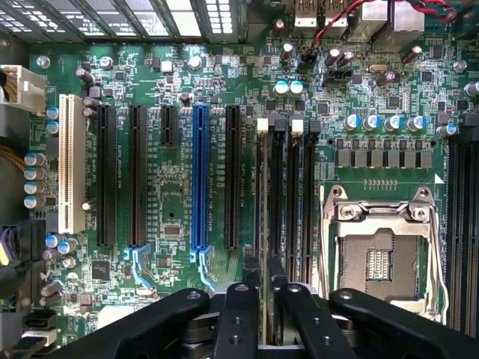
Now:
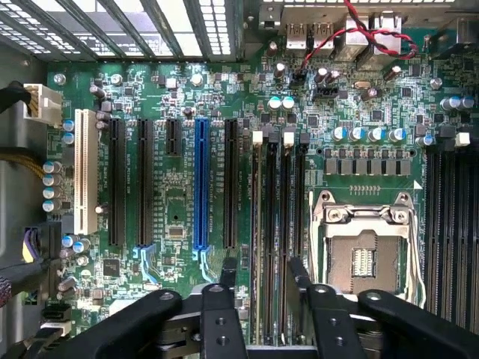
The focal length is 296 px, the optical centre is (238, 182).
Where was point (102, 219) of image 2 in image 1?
[91, 217]
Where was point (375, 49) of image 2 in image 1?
[395, 25]
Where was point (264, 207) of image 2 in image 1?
[269, 204]
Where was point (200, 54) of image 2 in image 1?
[198, 34]
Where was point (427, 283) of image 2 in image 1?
[450, 287]
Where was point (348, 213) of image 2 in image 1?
[362, 210]
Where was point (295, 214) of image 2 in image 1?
[303, 211]
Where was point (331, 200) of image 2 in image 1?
[343, 195]
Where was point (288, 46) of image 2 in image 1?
[296, 24]
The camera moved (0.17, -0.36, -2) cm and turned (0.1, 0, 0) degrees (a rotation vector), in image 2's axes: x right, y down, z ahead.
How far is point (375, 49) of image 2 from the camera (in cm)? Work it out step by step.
Match in image 1: (395, 25)
Lens distortion: small
With the camera's turn undone = (395, 25) rotated by (-0.1, 0, 0) degrees = (395, 26)
Shift in y = 26 - 49 = -23 px
Pixels from centre = 26 - 182 = -156 px
Depth = (focal length * move down - pixels from centre * move ahead) / shift = (296 * (-0.36) - (-156) * (-2)) / (-23) = (-106.56 - 312) / (-23) = -418.56 / (-23) = 18.2 cm
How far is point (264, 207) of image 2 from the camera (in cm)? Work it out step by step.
Match in image 1: (269, 204)
Lens distortion: small
With the camera's turn undone = (269, 204) rotated by (-0.1, 0, 0) degrees = (269, 205)
Shift in x = 269 - 264 = 5 px, too small to triangulate
Depth by eye: about 20.9 cm
